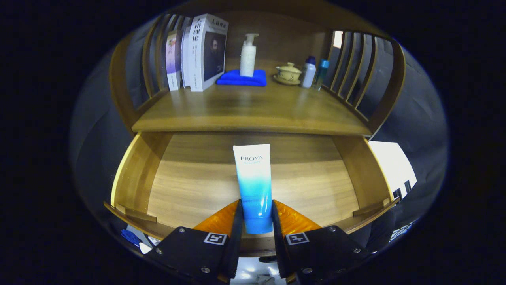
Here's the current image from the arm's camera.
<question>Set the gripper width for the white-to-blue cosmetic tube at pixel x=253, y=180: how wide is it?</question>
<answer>3.4cm</answer>
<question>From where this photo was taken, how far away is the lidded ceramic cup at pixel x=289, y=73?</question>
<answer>31.2cm</answer>
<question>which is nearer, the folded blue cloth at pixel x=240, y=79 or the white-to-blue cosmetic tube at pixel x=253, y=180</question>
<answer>the white-to-blue cosmetic tube</answer>
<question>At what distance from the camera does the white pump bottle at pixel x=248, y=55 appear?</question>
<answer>27.4cm</answer>
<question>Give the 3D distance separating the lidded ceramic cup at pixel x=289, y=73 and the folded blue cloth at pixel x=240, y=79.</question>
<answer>14.3cm</answer>
